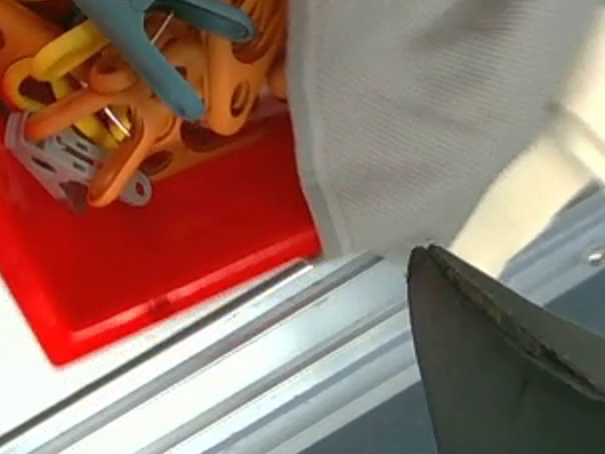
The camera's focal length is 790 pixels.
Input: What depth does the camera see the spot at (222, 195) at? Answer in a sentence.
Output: The camera sees the spot at (222, 195) at a depth of 25.4cm.
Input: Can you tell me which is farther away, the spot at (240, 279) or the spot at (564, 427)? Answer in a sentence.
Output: Of the spot at (240, 279) and the spot at (564, 427), the one farther from the camera is the spot at (240, 279).
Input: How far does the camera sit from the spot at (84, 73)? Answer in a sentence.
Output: The distance from the camera to the spot at (84, 73) is 23.0cm.
